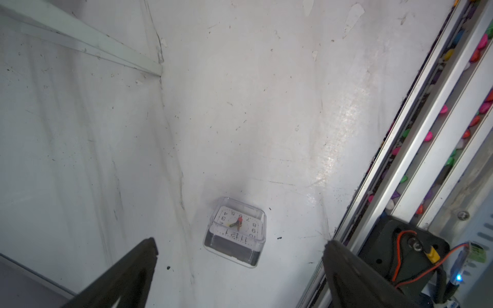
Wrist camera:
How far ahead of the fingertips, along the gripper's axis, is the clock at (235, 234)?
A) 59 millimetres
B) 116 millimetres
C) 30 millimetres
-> A
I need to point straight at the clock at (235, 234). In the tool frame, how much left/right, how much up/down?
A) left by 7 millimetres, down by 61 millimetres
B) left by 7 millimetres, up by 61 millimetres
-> A
